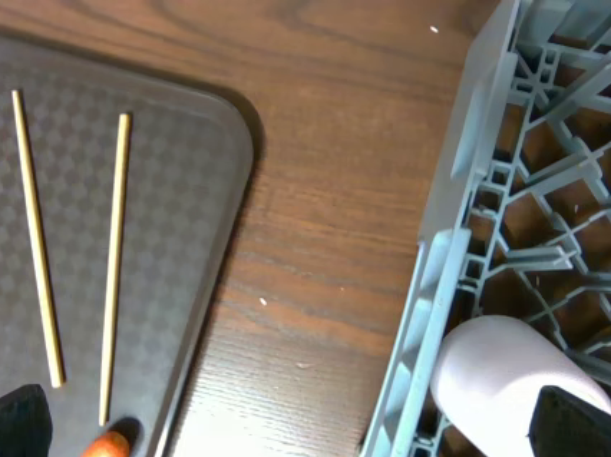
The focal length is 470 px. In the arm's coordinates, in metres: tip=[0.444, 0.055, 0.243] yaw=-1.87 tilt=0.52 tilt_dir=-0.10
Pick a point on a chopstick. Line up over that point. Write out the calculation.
Chopstick: at (32, 205)
Spot straight below the gripper: (336, 329)
Gap right in the picture ≈ -0.243 m
Gap up in the picture ≈ 0.096 m
Picture right, in the arm's axes = (cos(yaw), sin(yaw)) = (cos(-1.87), sin(-1.87)) = (-0.295, -0.956)
Picture up, in the arm's axes = (-sin(yaw), cos(yaw)) = (0.956, -0.295)
Move = gap right × picture right + gap up × picture up = -0.243 × (-0.295, -0.956) + 0.096 × (0.956, -0.295) = (0.163, 0.204) m
Goal = tip + move = (0.444, 0.055) + (0.163, 0.204) = (0.607, 0.259) m
Distance to move = √(0.163² + 0.204²) = 0.261 m
Lined up already (within 0.02 m)? 0.261 ≥ 0.02, so no
